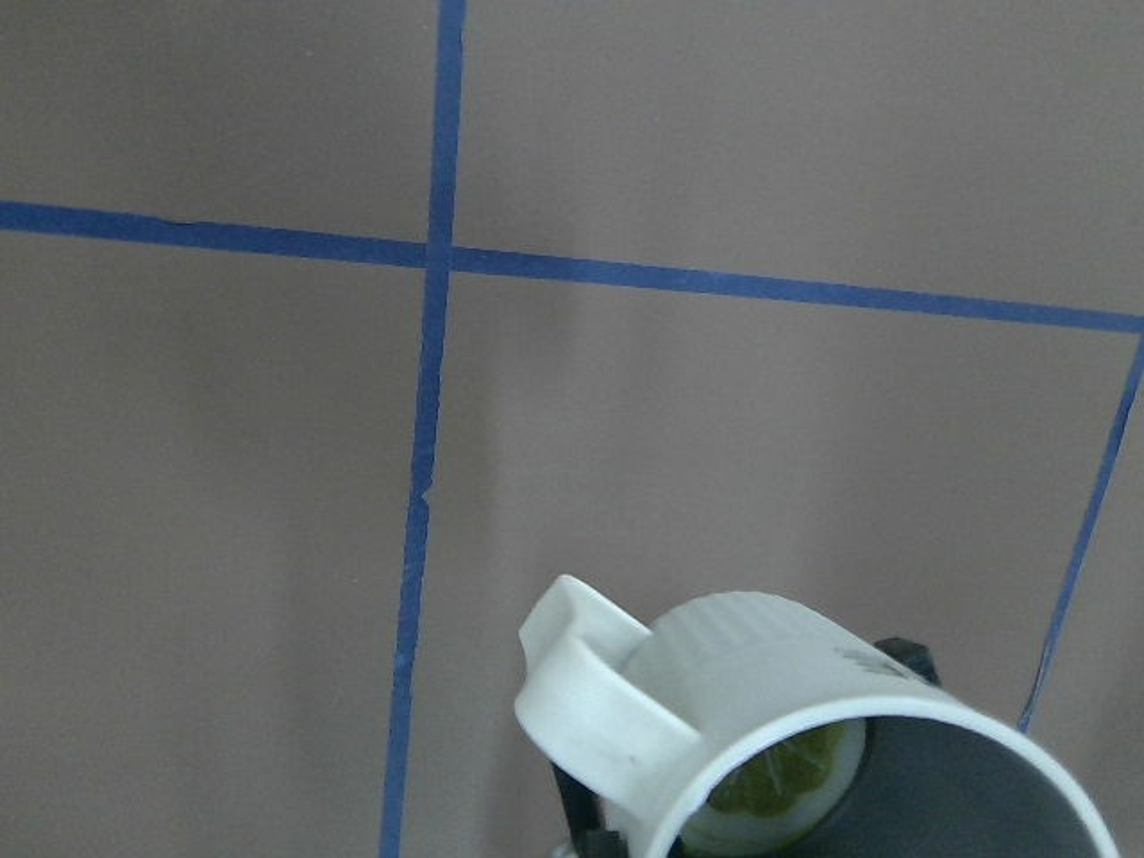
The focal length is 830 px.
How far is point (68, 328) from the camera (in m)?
0.304
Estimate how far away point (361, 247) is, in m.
0.325
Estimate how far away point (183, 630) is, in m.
0.350
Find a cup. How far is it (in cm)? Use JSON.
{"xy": [737, 728], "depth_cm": 14.4}
